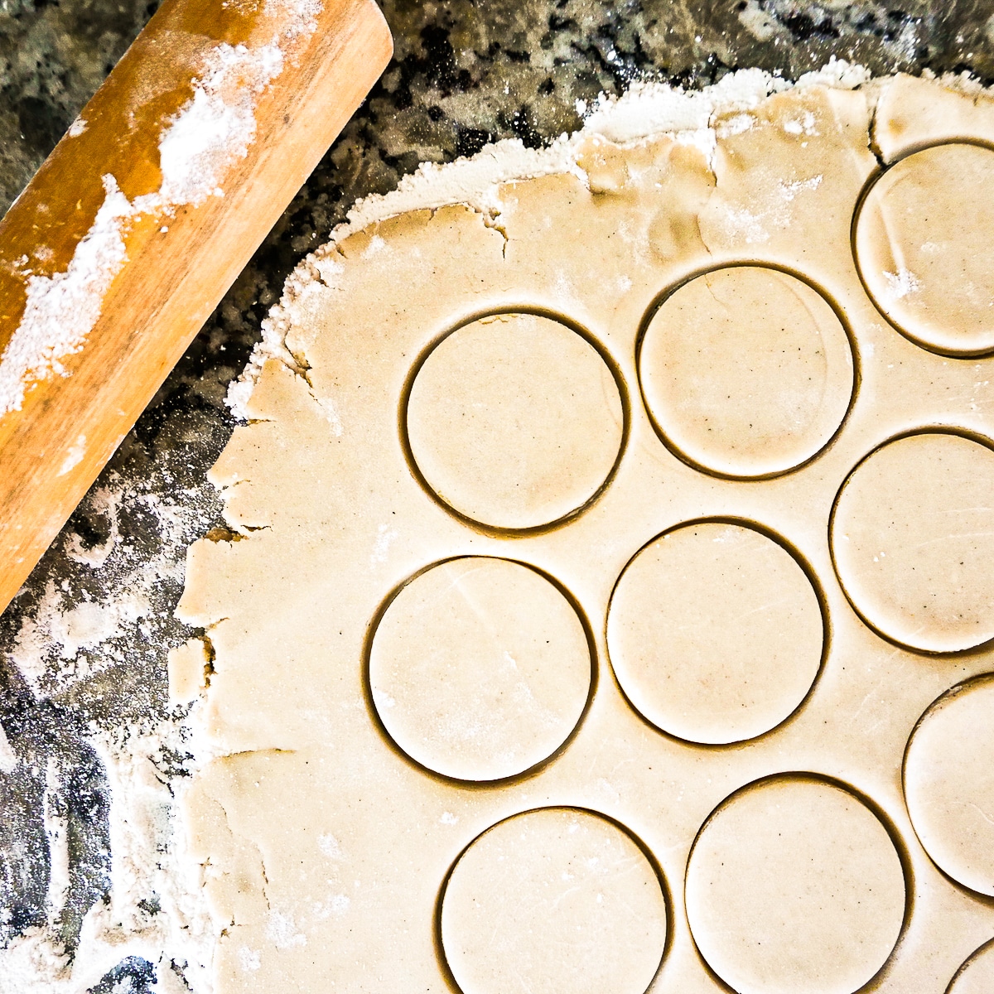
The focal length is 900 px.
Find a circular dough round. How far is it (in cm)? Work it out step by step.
Position in the image: (480, 668)
Edge pixels: (456, 777), (502, 561)
Size in pixels = sqrt((502 - 456)**2 + (777 - 561)**2) = 221 px
Actual size ~ 6.2 cm
Distance = focal length * actual size / size in pixels = 900 * 6.2 / 221 = 25.2 cm
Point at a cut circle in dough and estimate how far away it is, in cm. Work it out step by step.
Position in the image: (715, 632)
Edge pixels: (685, 525), (745, 737)
Size in pixels = sqrt((745 - 685)**2 + (737 - 525)**2) = 220 px
Actual size ~ 6.2 cm
Distance = focal length * actual size / size in pixels = 900 * 6.2 / 220 = 25.4 cm
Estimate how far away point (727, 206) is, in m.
0.253
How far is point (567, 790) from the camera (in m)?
0.257
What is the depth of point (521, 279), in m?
0.255
